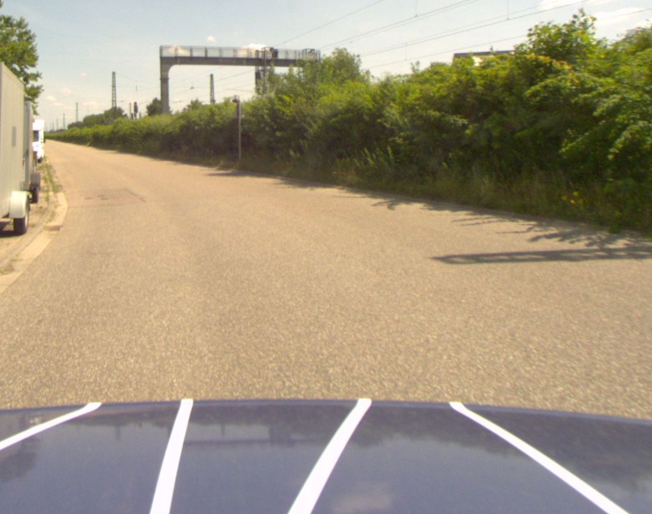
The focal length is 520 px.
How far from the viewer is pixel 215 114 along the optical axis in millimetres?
25082

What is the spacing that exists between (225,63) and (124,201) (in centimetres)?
3668

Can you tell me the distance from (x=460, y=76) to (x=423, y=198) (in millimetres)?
2623

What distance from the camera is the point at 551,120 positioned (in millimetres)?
10309

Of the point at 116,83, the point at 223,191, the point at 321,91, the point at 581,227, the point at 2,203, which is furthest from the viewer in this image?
the point at 116,83

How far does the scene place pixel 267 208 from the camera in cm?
1144

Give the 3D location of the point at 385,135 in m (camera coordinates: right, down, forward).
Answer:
(1.47, -3.17, 14.32)

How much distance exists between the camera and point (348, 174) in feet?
47.4

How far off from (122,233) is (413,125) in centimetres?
753

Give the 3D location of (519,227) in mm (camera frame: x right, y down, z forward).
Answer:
(2917, -556, 9531)

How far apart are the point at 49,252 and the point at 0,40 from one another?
69.7ft

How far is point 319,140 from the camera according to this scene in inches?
645

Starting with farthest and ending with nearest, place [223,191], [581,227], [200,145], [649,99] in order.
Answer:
[200,145] → [223,191] → [581,227] → [649,99]

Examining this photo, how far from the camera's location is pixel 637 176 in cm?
906

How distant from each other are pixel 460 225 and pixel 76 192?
36.1 ft

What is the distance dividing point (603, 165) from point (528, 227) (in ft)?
4.88

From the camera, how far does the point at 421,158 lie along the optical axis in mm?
12708

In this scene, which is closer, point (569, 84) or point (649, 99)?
point (649, 99)

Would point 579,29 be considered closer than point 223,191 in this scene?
Yes

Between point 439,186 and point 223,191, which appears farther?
point 223,191

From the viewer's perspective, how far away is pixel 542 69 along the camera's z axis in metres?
10.0

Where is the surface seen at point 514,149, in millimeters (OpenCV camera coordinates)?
(3277, -2007, 10539)

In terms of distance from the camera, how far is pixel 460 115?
12316mm
